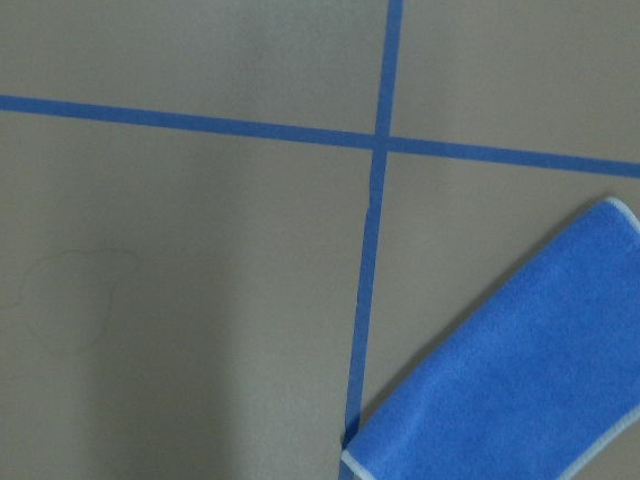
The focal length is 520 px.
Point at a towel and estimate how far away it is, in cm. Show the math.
Pixel: (544, 375)
Edges: (470, 317), (594, 454)
Span in pixels = sqrt((594 - 470)^2 + (454 - 317)^2) = 185 px
Physical span: about 12.8 cm
Distance = focal length * physical span / span in pixels = 520 * 12.8 / 185 = 36.0 cm
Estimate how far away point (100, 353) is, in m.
0.35
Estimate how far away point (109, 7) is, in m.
0.34
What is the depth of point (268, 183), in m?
0.35
